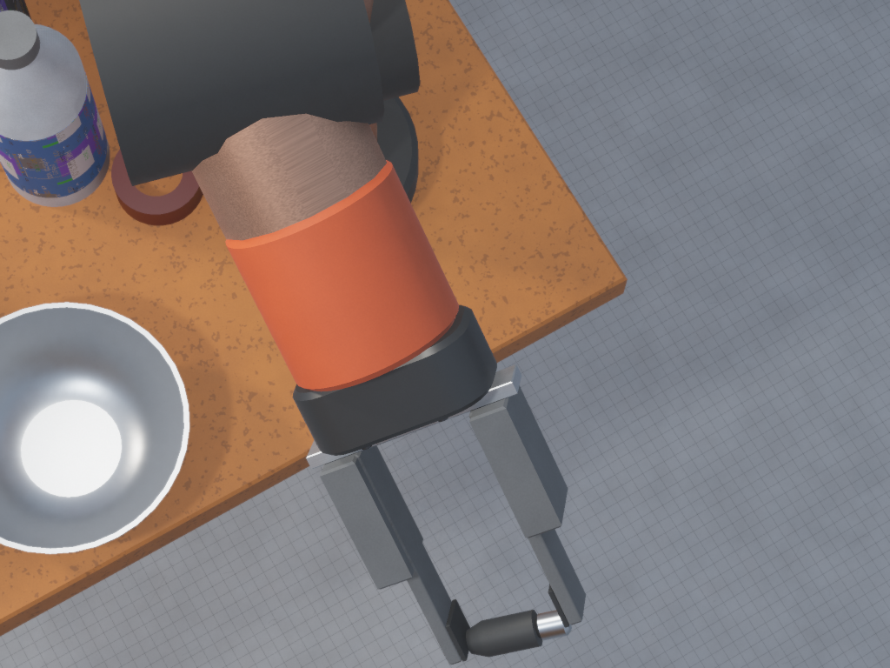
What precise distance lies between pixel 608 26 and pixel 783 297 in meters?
0.367

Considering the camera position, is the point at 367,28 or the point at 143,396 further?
the point at 143,396

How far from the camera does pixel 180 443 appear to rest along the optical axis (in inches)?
49.16

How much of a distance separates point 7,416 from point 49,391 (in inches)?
1.12

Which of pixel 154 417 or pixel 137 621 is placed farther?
pixel 137 621

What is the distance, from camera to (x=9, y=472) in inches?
50.41

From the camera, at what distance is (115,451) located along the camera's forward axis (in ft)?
4.222

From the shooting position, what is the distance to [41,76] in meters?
1.210

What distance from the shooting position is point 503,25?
2.415 metres

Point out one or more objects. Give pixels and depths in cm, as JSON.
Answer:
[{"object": "plug", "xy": [514, 632], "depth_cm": 90.5}]

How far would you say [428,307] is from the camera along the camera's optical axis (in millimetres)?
842

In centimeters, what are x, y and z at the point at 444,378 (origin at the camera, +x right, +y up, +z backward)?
(0.0, -1.8, -84.6)

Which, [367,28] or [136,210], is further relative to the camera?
[136,210]

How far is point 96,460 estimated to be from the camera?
128.5 centimetres

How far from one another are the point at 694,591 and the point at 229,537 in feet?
1.575

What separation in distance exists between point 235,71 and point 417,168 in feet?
1.778

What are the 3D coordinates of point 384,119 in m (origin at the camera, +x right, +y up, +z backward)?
(-0.037, 0.131, -1.324)

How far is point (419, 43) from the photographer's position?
4.524 feet
